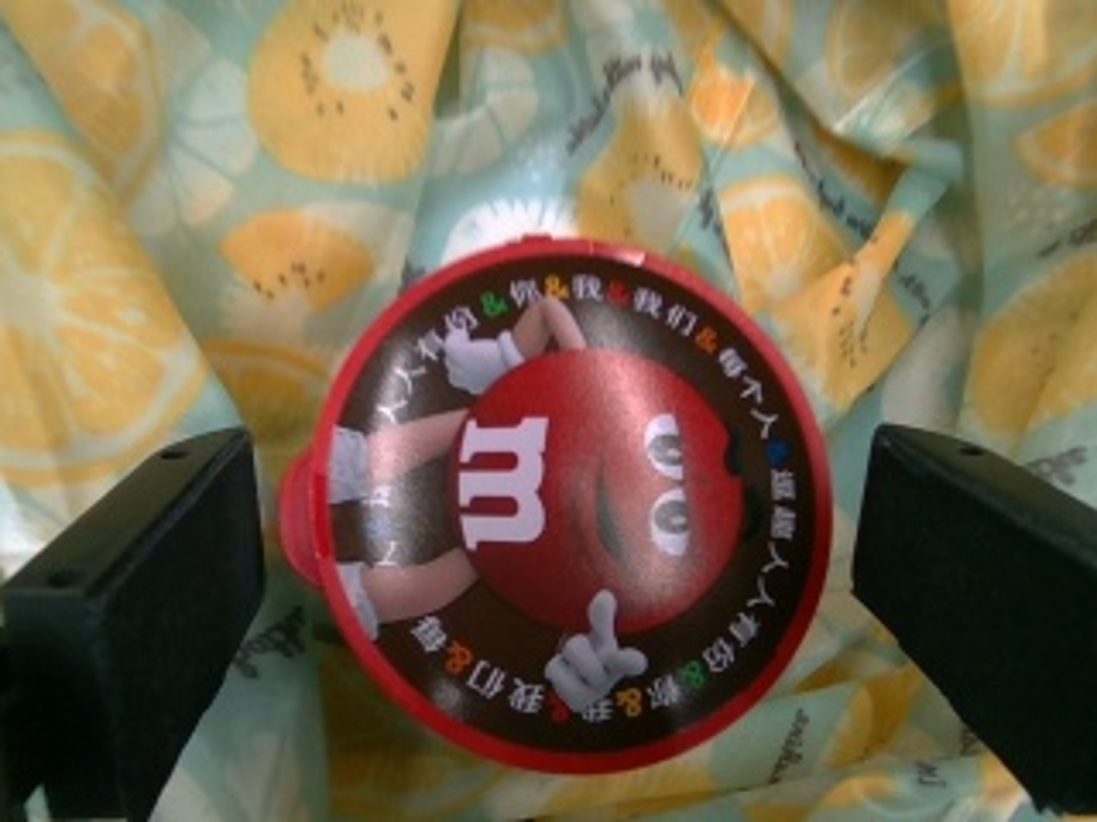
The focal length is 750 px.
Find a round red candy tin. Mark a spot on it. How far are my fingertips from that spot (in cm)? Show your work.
Where the fingertips would meet: pixel (551, 453), depth ~ 11.2 cm
Round red candy tin: pixel (557, 491), depth ~ 8.6 cm
Forward = object depth - fingertip depth = 8.6 - 11.2 = -2.6 cm
Right of the fingertips ~ -0.1 cm
Down from the fingertips ~ 0.3 cm
Distance = sqrt(forward**2 + right**2 + down**2) = sqrt((-2.6)**2 + (-0.1)**2 + 0.3**2) = 2.6 cm
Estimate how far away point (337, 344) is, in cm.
15.2
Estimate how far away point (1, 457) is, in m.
0.105
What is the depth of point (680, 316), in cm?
9.3
